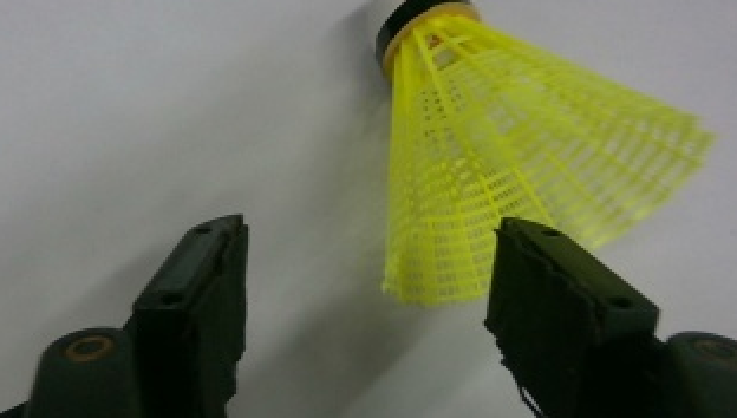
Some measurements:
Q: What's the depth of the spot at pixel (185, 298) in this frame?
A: ~70 mm.
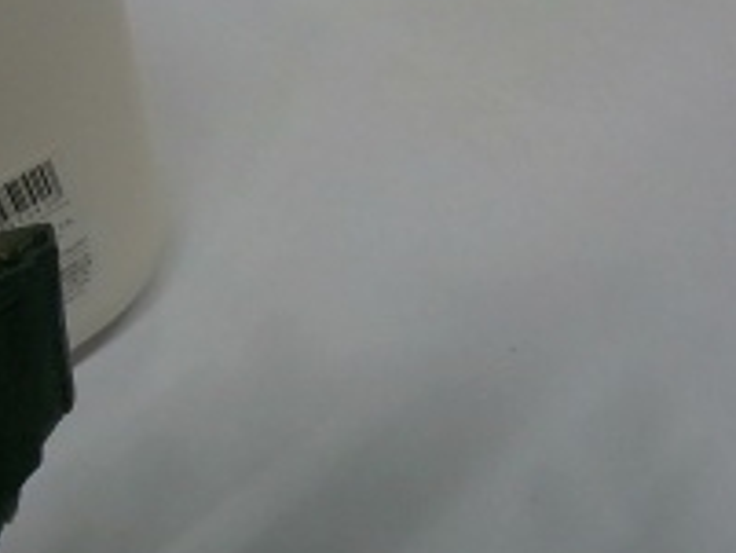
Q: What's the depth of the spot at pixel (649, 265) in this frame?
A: ~212 mm.
